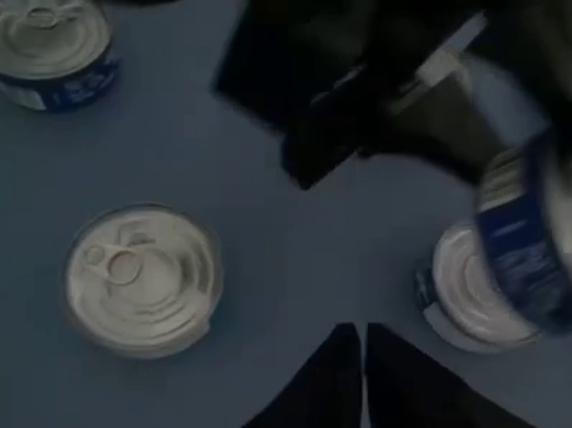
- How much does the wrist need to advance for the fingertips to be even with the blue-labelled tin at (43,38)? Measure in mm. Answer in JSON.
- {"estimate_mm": 233}
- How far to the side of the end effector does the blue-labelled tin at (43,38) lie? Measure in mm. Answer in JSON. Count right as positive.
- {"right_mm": -186}
